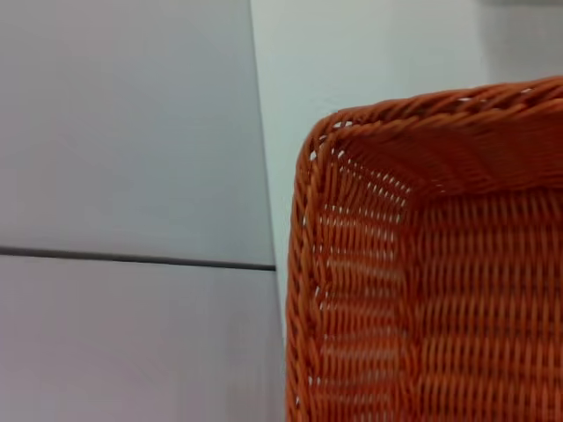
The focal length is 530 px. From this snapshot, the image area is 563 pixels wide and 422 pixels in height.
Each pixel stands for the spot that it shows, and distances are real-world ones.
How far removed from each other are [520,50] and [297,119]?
0.542 feet

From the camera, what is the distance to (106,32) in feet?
1.103

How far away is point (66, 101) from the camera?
29.9cm

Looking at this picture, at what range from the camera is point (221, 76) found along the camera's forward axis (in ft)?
1.387

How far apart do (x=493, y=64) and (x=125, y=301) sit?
0.281 meters

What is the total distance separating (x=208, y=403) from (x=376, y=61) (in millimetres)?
267

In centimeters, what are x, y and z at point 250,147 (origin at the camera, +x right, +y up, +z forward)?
(-2.0, 5.3, 43.1)

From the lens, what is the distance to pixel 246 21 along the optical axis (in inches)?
18.45

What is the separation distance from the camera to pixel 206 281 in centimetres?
35.5

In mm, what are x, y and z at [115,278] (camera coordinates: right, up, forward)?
(-89, -36, 299)

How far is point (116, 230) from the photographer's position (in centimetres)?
30.6

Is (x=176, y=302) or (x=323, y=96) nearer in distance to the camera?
(x=176, y=302)

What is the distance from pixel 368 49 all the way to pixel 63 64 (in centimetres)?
21.8

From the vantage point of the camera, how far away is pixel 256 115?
44.8 cm

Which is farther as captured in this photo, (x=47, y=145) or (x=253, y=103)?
(x=253, y=103)

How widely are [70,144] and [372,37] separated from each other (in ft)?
0.769

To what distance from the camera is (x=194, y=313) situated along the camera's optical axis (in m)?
0.341

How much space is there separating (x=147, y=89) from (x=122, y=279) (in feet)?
0.427

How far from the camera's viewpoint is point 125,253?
308mm

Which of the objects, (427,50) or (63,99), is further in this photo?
(427,50)

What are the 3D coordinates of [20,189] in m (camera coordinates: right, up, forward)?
(-0.125, 0.012, 0.266)
